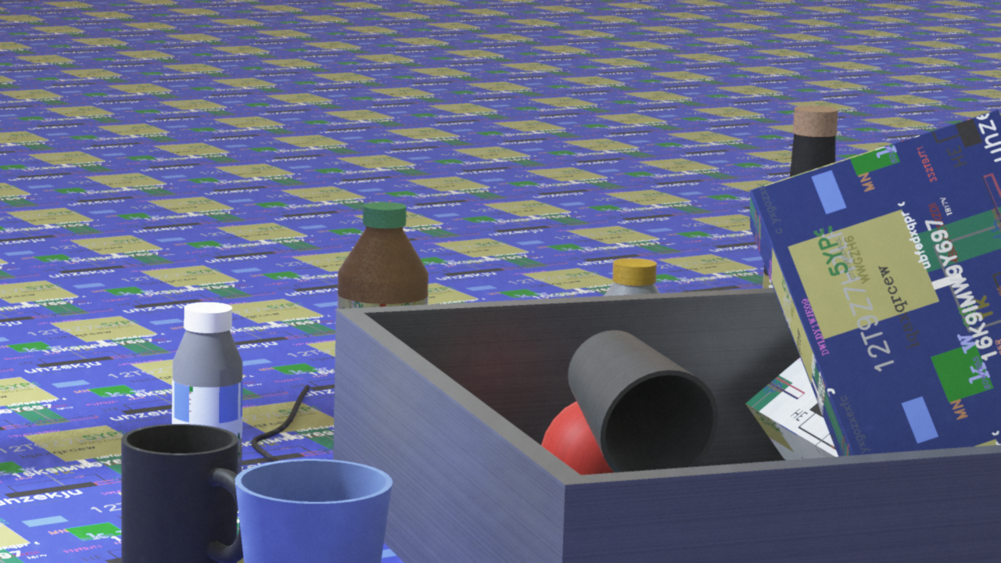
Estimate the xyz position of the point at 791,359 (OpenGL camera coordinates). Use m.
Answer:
(0.194, -0.052, -1.797)

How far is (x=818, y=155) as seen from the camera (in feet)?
6.022

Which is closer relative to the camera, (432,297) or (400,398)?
(400,398)

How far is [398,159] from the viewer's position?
2976 mm

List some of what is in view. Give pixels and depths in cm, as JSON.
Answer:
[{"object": "mug", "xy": [180, 495], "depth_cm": 152.0}]

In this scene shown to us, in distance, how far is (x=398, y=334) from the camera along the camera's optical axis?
1.697 meters

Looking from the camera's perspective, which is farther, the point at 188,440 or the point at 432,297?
the point at 432,297

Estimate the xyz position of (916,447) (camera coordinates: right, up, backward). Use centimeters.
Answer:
(23.4, -9.3, -151.0)

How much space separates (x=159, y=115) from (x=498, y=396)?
1.581 metres

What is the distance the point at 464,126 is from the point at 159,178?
1.715ft

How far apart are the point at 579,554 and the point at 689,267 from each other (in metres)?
1.128

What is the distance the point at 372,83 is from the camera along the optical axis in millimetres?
3559

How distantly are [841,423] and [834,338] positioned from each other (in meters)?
0.051

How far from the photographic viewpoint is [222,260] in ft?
7.914

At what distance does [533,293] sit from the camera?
2.317m

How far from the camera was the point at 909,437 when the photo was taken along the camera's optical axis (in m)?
1.513

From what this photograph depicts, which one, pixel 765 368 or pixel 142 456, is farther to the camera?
pixel 765 368

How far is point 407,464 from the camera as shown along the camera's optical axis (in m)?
1.568
